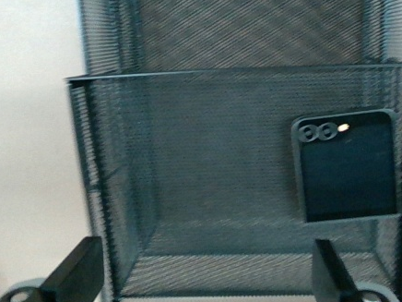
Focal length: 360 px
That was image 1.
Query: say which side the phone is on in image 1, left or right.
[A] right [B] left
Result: [A]
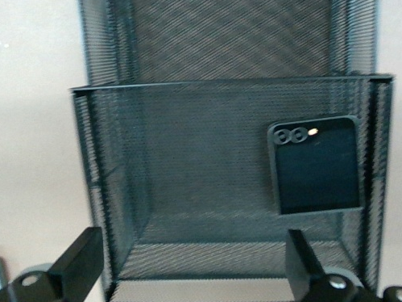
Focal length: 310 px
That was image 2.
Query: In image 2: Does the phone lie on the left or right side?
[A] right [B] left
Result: [A]
